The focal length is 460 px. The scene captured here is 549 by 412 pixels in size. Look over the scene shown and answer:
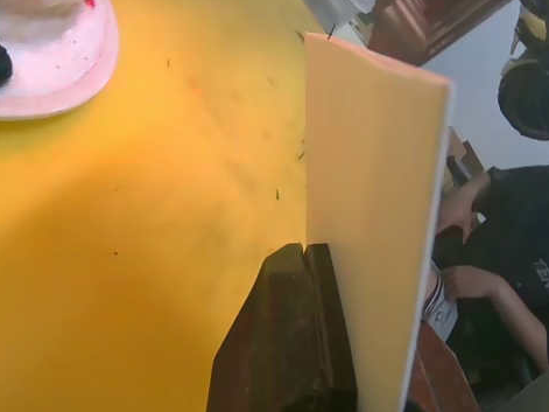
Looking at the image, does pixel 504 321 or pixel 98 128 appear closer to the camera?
pixel 98 128

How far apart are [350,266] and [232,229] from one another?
0.12m

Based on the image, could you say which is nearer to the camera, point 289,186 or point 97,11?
point 97,11

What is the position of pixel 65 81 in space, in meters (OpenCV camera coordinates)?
(-0.062, -0.037, 0.137)

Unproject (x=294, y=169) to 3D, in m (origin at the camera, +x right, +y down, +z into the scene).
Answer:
(0.010, -0.019, 0.240)

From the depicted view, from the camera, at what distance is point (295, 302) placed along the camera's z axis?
68mm

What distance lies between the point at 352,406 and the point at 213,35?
22.6 centimetres

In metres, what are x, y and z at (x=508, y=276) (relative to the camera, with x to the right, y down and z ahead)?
(0.502, 0.150, 0.972)

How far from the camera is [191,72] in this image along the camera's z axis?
21.1 centimetres

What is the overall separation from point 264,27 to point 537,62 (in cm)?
20.0

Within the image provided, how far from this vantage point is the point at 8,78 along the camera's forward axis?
0.390 feet

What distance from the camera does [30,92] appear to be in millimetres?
126

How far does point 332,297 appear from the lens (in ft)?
0.22

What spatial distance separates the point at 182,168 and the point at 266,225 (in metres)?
0.04

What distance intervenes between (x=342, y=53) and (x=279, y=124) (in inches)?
7.12

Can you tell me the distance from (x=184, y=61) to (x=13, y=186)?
0.376 feet

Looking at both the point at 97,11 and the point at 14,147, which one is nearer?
the point at 14,147

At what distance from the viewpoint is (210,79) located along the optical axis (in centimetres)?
22.1

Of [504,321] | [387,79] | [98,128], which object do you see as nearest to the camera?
[387,79]

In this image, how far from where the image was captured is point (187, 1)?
243mm

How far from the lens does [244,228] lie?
18.3 cm

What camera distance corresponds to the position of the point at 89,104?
154mm

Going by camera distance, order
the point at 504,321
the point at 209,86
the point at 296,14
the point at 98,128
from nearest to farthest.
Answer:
the point at 98,128 < the point at 209,86 < the point at 296,14 < the point at 504,321
